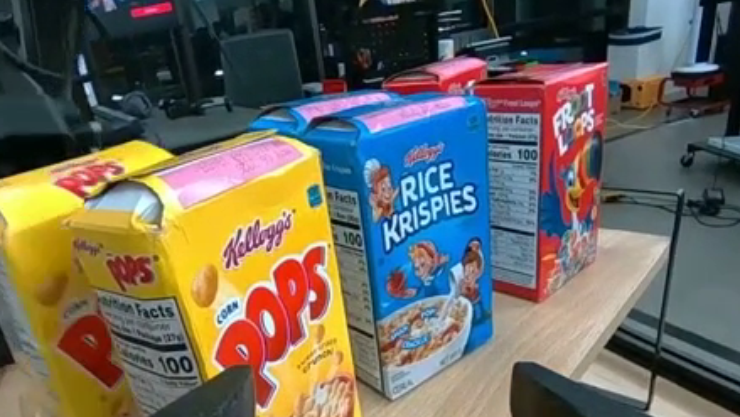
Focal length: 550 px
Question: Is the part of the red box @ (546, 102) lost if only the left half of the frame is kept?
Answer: yes

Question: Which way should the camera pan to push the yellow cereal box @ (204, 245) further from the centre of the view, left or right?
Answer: right

